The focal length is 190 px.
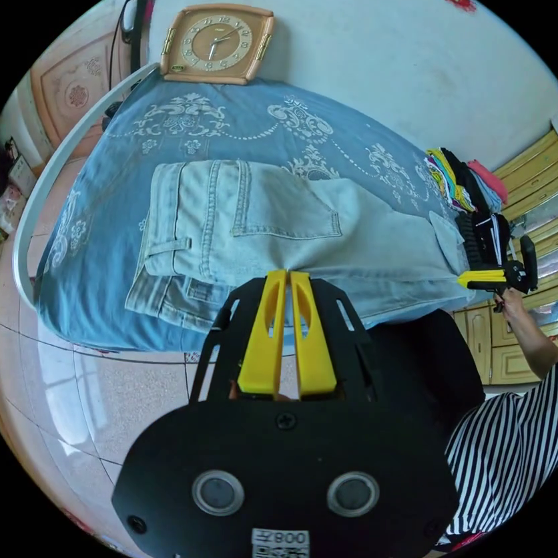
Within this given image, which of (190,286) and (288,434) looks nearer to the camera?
(288,434)

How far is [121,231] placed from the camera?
1.004ft

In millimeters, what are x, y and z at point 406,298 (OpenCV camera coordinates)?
(375, 56, 475)

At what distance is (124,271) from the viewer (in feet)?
0.959

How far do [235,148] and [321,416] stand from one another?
0.596 metres

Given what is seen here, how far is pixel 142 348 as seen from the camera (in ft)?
0.964

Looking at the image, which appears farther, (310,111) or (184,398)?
(184,398)

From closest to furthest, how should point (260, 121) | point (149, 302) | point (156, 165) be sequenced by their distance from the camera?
point (149, 302) → point (156, 165) → point (260, 121)

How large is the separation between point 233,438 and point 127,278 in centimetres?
37.5

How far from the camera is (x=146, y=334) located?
291 millimetres

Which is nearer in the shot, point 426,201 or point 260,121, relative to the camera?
point 260,121

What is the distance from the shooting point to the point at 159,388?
0.810 meters

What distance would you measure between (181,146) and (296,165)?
0.338 m

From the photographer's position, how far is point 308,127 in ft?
1.926

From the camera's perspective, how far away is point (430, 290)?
20.50 inches

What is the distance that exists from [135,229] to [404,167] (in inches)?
47.13

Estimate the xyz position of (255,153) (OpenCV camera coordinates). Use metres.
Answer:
(-0.069, -0.362, 0.468)

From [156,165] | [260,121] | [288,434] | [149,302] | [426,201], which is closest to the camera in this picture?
[288,434]

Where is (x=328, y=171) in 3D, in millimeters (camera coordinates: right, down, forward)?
(156, -348, 534)

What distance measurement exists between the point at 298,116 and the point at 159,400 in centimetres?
154.8

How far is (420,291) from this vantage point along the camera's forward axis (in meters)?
0.503

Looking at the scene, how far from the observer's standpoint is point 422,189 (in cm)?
77.7

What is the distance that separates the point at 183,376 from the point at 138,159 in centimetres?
99.2
